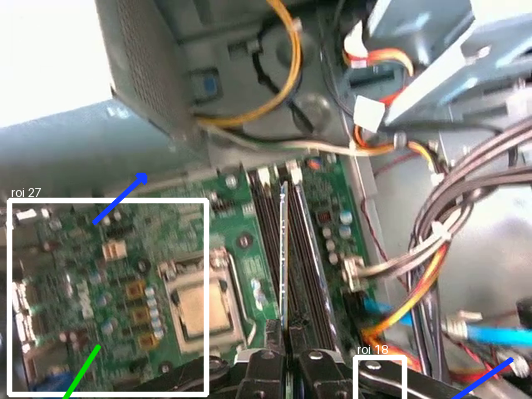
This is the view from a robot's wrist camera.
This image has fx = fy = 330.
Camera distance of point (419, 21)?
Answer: 17.7 centimetres
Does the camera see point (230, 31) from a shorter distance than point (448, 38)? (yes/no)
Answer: no
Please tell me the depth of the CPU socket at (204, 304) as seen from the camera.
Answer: 22.8 centimetres
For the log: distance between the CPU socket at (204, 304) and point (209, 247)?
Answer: 4.0 centimetres
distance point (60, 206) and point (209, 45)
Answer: 16.6 centimetres
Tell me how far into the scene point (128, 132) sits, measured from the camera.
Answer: 12.9 centimetres
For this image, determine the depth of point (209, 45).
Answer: 25.1 centimetres
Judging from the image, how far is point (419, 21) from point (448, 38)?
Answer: 4.8 centimetres
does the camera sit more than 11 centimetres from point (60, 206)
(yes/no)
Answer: yes
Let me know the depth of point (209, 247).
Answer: 23.5 centimetres
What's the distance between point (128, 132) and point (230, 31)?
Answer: 16.2 centimetres
